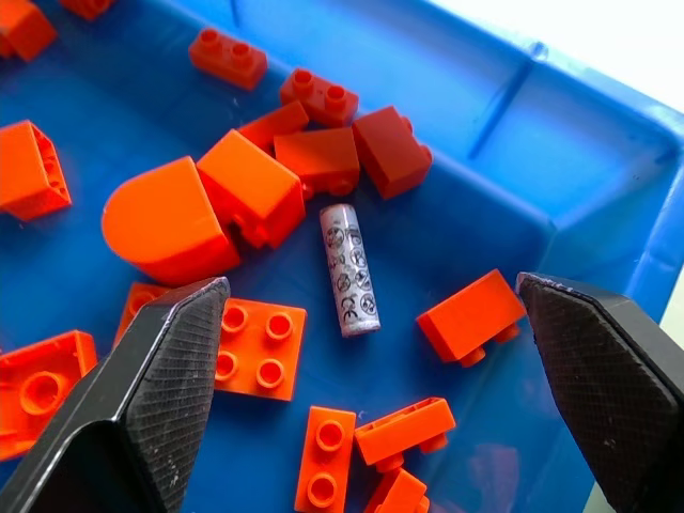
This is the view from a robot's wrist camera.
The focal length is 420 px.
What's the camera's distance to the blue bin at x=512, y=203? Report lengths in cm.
17.6 cm.
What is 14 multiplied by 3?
42
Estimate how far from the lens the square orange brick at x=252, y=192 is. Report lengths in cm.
14.2 cm.
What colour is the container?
Blue
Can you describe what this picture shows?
A two-fingered gripper reaches into a blue plastic container where a small grey cylinder with printed symbols lies among scattered orange toy bricks.
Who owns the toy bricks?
Can't tell from the photo
